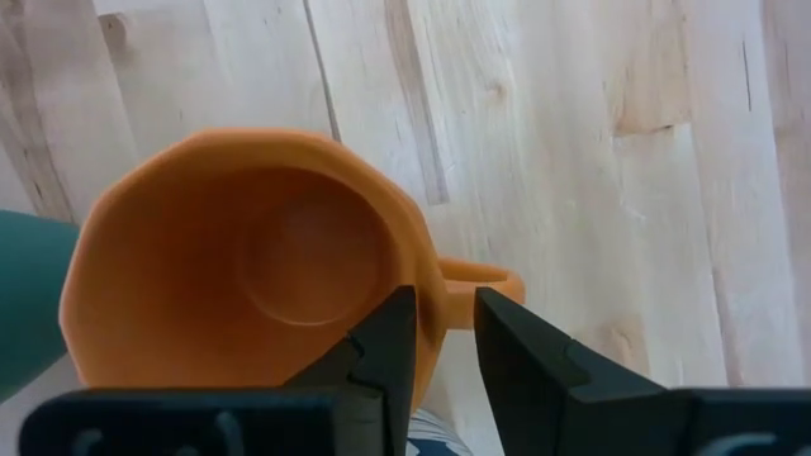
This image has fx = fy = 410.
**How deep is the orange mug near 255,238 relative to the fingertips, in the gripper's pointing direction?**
6.0 cm

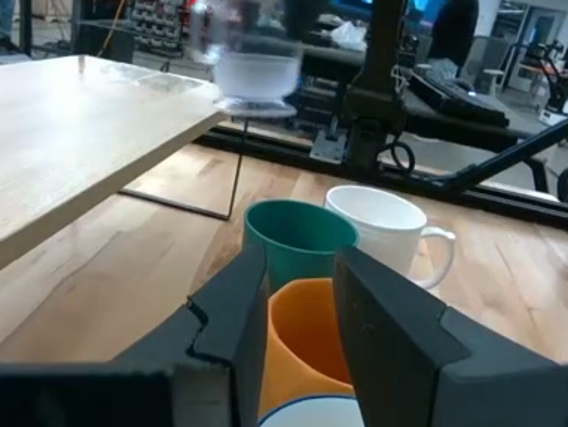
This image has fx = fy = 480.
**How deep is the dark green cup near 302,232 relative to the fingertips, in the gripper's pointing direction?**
23.2 cm

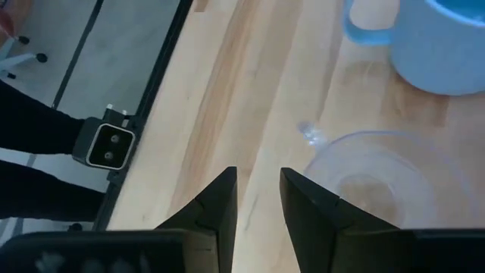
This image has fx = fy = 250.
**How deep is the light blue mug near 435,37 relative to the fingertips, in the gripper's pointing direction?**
4.8 cm

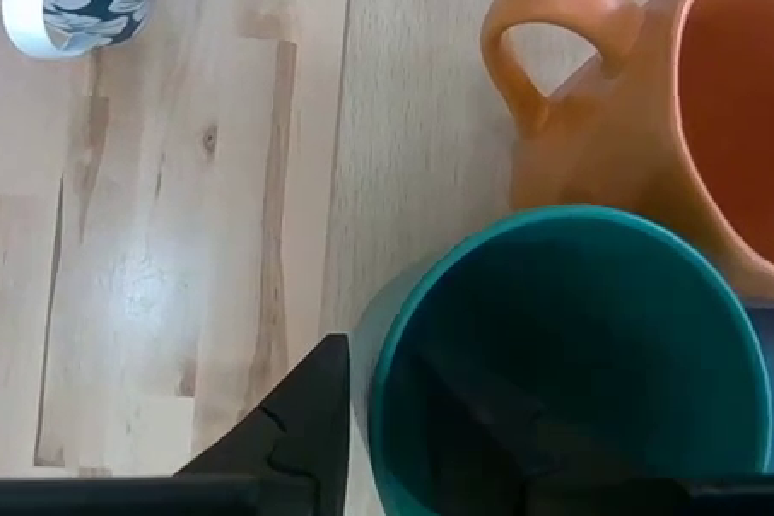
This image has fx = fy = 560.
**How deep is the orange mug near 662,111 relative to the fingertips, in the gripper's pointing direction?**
2.4 cm

